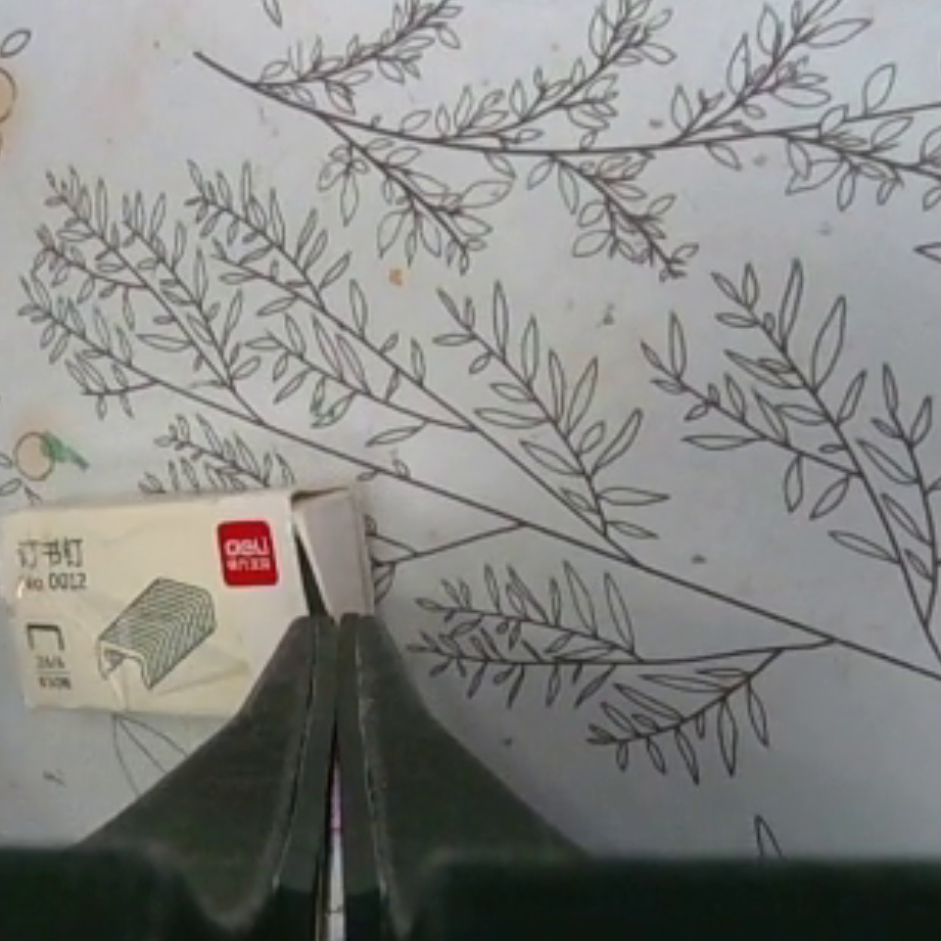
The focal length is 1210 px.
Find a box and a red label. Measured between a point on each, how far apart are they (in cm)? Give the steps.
Box: at (154, 605), depth: about 16.4 cm
Red label: at (243, 537), depth: about 15.4 cm
Gap in the image plane: about 1.6 cm
Depth gap = 16.4 - 15.4 = 1.0 cm
Total distance = sqrt(gap in the image plane^2 + depth gap^2) = sqrt(1.6^2 + 1.0^2) = 1.9 cm
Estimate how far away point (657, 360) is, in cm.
14.6
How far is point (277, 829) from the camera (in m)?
0.081
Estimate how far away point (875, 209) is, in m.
0.132
